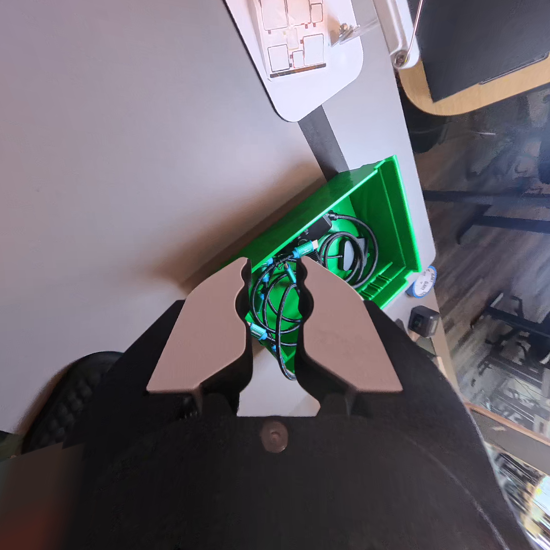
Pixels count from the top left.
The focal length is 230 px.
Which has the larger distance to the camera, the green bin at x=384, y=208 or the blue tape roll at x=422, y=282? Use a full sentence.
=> Between the green bin at x=384, y=208 and the blue tape roll at x=422, y=282, the greater distance from the camera belongs to the blue tape roll.
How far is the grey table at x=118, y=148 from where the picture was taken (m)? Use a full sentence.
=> The camera is separated from the grey table at x=118, y=148 by 0.256 m.
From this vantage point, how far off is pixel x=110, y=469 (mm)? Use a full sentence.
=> Pixel x=110, y=469 lies at roughly 45 mm from the camera.
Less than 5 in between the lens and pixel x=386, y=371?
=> Yep.
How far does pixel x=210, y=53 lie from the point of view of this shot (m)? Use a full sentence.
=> The camera sees pixel x=210, y=53 at a depth of 0.265 m.
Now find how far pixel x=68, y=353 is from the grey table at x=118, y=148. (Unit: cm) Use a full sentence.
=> The direct distance between the grey table at x=118, y=148 and pixel x=68, y=353 works out to 26.2 cm.
